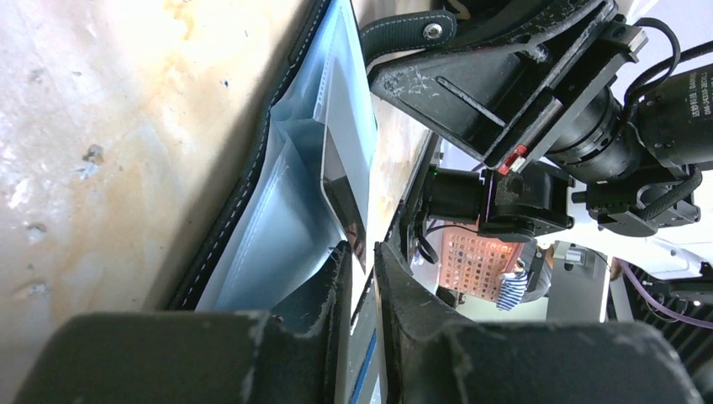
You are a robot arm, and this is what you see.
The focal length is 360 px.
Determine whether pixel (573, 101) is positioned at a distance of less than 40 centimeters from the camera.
Yep.
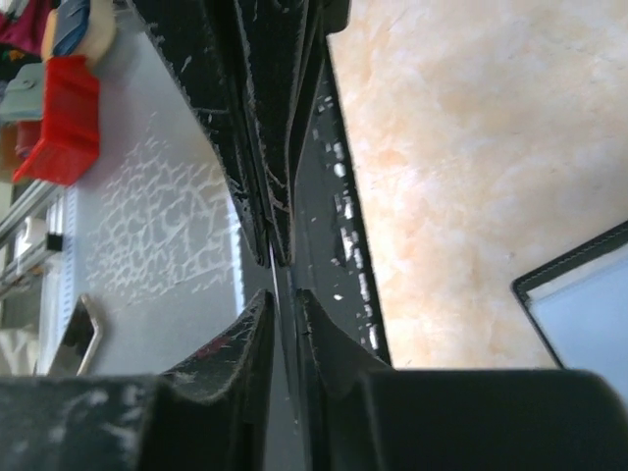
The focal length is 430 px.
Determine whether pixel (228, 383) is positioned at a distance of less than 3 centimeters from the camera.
Nope.
